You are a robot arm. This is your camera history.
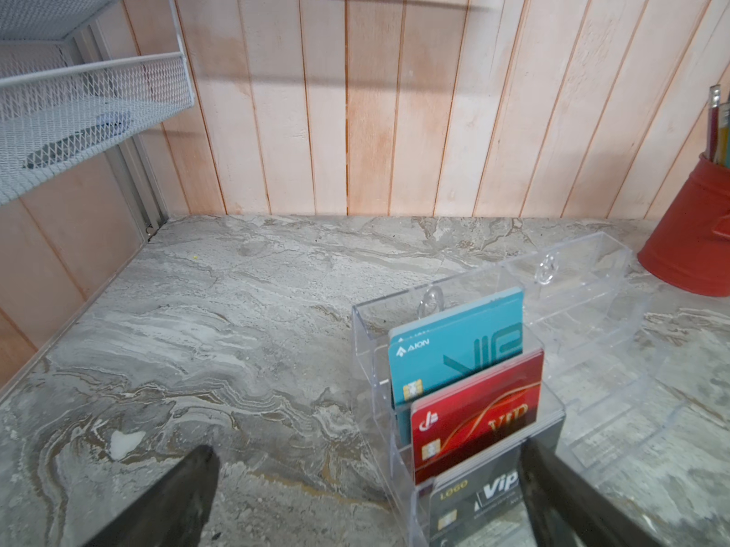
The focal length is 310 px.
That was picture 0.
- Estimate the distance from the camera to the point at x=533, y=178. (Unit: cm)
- about 46.9 cm
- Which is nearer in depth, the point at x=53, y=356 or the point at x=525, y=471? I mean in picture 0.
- the point at x=525, y=471
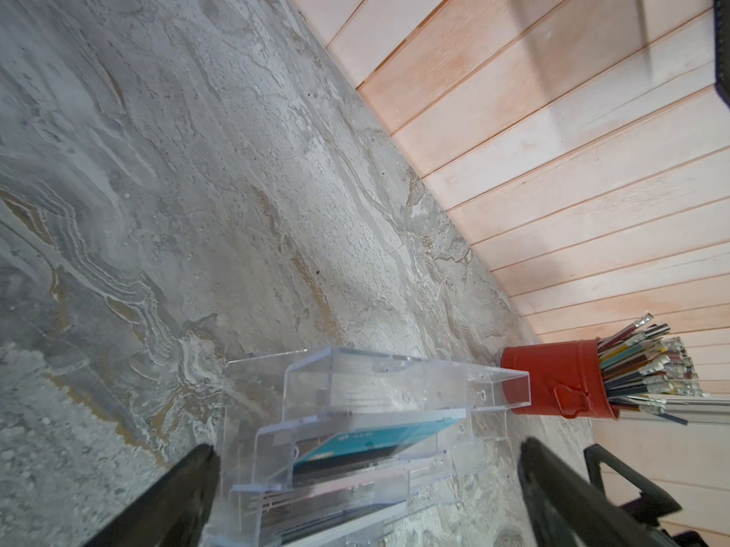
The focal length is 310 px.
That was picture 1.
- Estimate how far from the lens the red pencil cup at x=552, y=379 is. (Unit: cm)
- about 38.3 cm
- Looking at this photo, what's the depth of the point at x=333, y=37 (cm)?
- about 33.6 cm
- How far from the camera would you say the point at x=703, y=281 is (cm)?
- about 45.0 cm
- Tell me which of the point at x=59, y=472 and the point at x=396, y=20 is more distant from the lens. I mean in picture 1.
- the point at x=396, y=20
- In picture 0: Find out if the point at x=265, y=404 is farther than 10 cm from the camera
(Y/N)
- Y
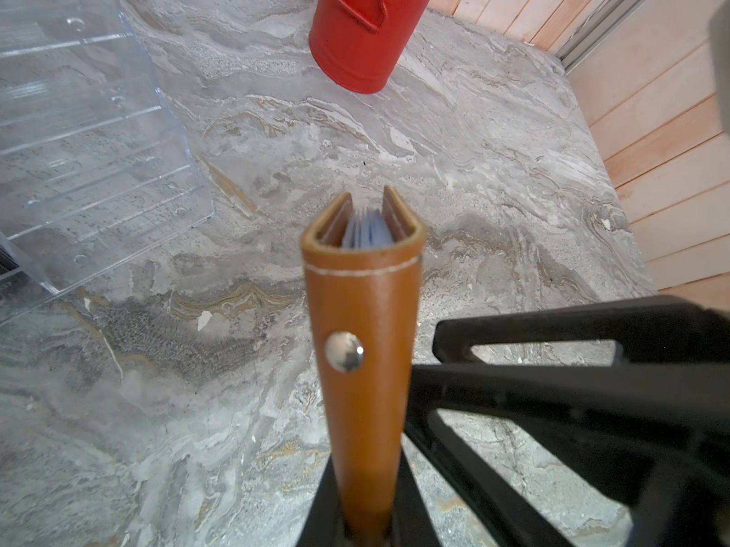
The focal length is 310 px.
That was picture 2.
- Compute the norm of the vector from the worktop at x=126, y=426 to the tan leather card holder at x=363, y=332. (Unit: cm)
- about 19.5 cm
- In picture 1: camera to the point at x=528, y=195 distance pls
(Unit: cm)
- about 41.7 cm
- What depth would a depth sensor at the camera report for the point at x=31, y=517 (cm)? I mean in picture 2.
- about 14.5 cm
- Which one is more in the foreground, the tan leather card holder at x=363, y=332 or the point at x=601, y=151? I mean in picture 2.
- the tan leather card holder at x=363, y=332
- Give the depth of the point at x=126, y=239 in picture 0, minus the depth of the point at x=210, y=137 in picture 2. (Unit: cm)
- 16.2 cm
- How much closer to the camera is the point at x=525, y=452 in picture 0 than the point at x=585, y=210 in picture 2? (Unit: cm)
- 36.7 cm
